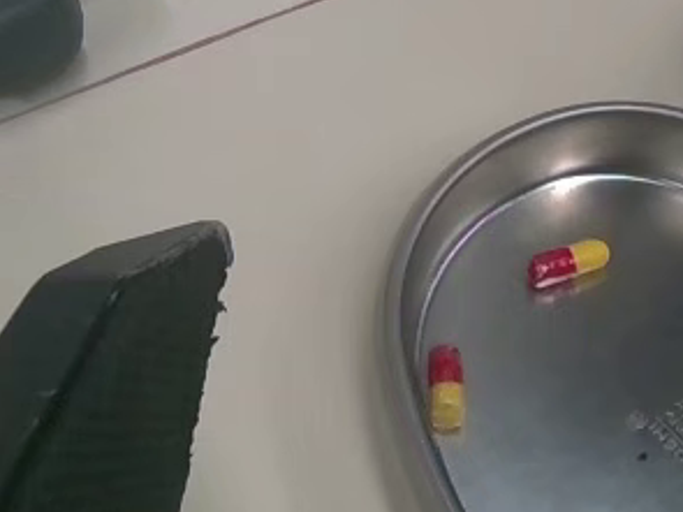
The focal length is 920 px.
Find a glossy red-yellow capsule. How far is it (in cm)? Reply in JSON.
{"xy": [445, 364], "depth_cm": 20.1}
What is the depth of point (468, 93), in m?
0.261
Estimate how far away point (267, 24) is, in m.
0.286
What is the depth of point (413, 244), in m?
0.205
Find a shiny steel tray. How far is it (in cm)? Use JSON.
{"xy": [677, 450], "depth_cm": 19.5}
